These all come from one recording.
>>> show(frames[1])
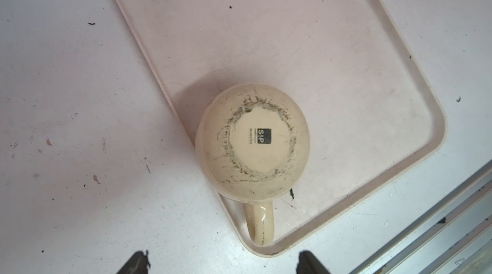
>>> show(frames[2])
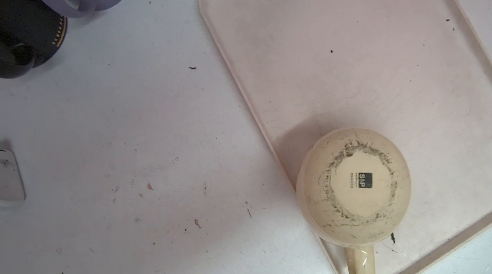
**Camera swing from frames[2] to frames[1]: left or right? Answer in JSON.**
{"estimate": "right"}

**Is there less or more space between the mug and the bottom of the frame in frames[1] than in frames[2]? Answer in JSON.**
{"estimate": "more"}

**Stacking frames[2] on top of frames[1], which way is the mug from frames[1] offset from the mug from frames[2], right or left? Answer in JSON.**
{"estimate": "left"}

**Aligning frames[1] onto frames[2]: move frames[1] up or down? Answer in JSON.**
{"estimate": "down"}

